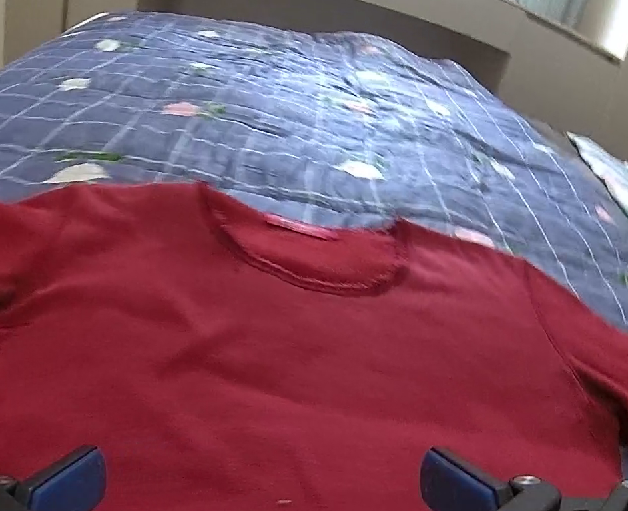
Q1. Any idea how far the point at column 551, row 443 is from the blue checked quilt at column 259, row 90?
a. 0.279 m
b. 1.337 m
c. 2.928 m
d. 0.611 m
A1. d

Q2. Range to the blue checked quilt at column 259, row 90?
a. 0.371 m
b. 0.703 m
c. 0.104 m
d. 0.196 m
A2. b

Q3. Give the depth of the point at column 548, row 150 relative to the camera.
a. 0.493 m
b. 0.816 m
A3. b

